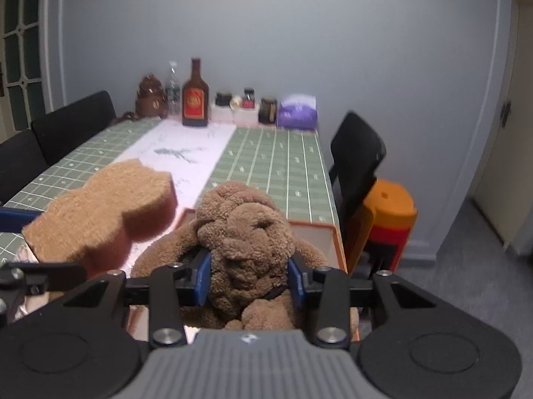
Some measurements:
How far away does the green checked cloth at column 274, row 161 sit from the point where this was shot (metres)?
0.801
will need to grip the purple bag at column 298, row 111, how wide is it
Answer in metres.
0.150
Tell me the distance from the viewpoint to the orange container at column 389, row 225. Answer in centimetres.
93.1
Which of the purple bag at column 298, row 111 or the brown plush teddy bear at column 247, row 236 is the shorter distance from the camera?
brown plush teddy bear
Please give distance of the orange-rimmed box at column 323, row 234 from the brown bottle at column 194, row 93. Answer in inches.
29.6
